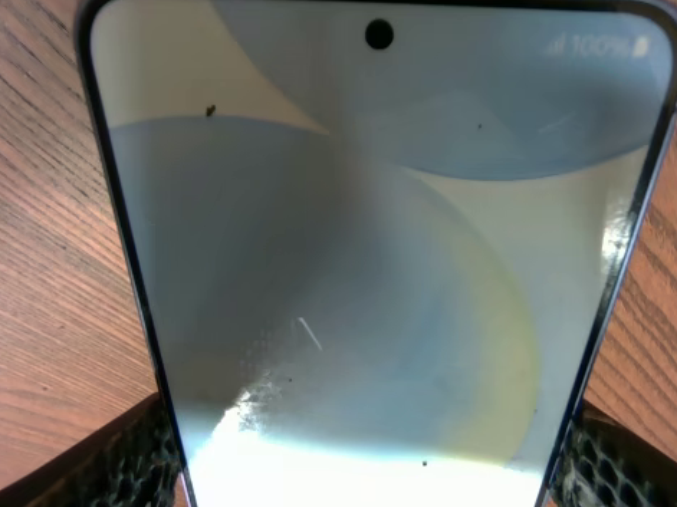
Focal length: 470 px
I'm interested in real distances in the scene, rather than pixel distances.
the spot at (423, 338) → the spot at (362, 313) length ... 1.1 cm
the spot at (423, 338) range from camera ... 7.5 cm
the spot at (200, 451) depth value ... 9.2 cm
depth of the spot at (362, 313) ... 7.4 cm
the spot at (510, 244) vs the spot at (45, 210) nearer ... the spot at (510, 244)
